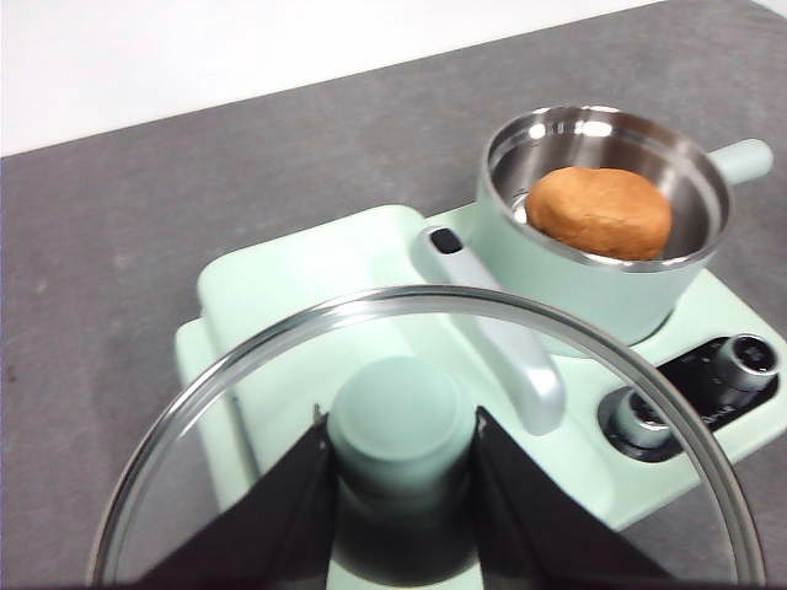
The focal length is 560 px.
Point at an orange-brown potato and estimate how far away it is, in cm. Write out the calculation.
Pixel: (600, 212)
Opposite edges: (538, 179), (667, 241)
Span in the image = √((667 - 538)² + (241 - 179)²) = 143 px
True span ≈ 8.9 cm
Depth = focal length · true span / span in the image = 560 · 8.9 / 143 = 34.9 cm
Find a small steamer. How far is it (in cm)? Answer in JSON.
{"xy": [603, 264], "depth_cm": 31.0}
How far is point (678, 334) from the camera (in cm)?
38.5
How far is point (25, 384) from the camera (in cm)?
40.5
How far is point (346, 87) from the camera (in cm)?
67.2
